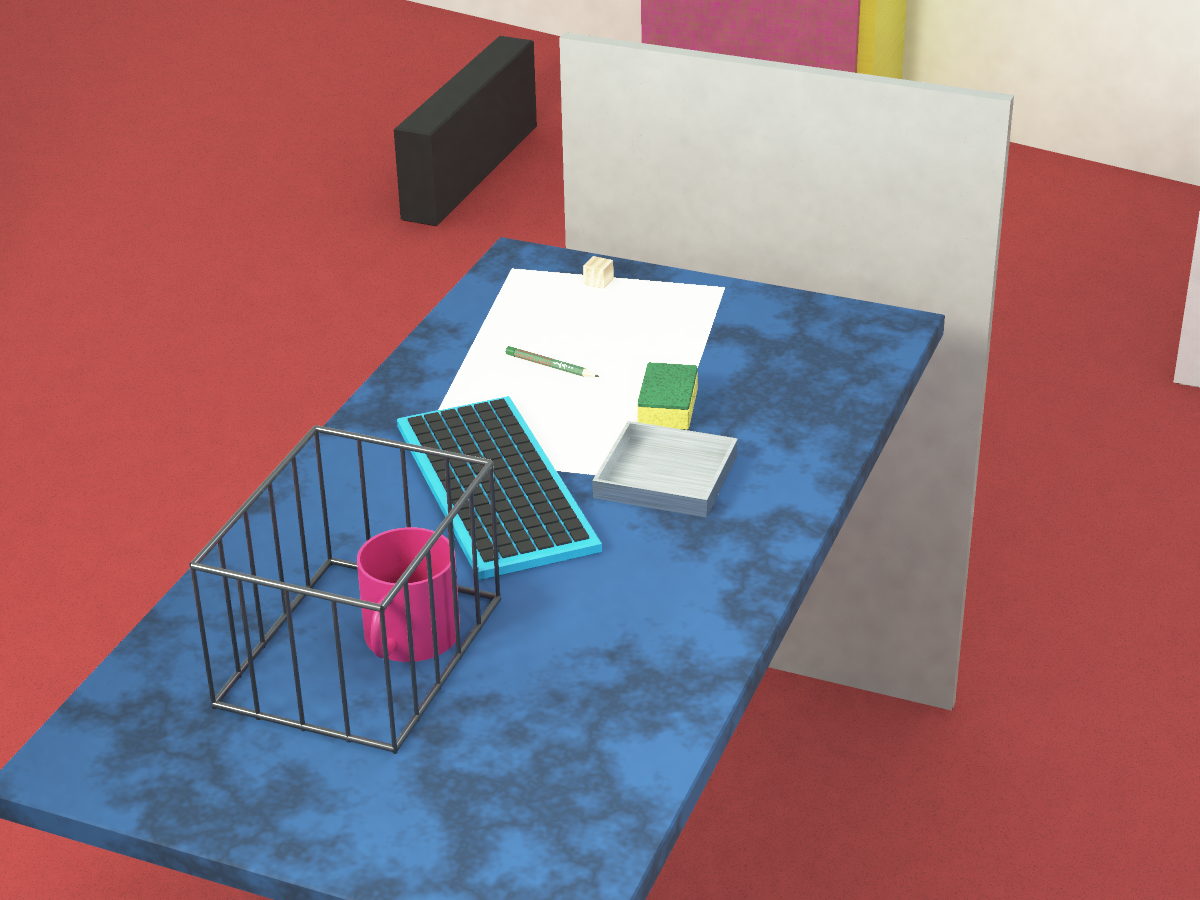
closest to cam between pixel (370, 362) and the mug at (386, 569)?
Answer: The nearer one is the mug at (386, 569).
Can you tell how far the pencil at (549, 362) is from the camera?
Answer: I'd say 2.42 meters.
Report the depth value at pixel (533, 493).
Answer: It's 2.19 meters away.
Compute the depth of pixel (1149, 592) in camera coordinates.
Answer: Pixel (1149, 592) sits about 3.36 meters away.
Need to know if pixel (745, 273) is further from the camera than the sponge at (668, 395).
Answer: Yes
